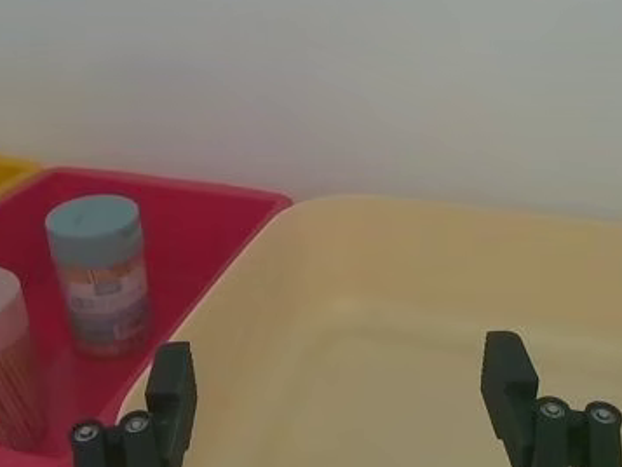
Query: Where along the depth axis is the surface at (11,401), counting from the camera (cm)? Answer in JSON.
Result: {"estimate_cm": 30.7}
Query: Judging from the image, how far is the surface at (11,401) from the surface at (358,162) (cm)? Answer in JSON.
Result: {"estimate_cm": 23.9}
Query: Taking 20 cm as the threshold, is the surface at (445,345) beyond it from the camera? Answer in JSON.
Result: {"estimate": true}
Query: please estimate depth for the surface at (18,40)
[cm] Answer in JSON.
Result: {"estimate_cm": 47.7}
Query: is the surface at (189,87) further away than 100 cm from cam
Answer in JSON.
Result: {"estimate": false}
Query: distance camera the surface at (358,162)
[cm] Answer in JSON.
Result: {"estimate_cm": 43.3}
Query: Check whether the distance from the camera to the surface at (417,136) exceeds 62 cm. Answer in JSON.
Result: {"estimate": false}
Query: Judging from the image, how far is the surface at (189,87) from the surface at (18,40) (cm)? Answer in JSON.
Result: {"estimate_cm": 13.5}
